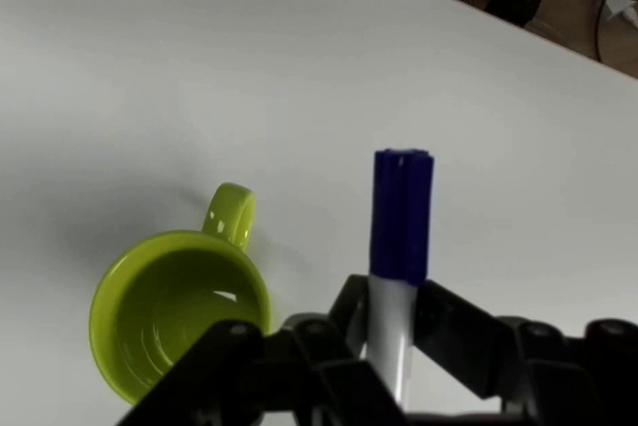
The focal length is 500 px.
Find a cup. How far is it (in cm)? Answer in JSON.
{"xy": [103, 320], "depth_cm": 24.0}
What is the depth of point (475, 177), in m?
0.34
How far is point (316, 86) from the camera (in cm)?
35.1
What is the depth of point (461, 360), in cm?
13.7
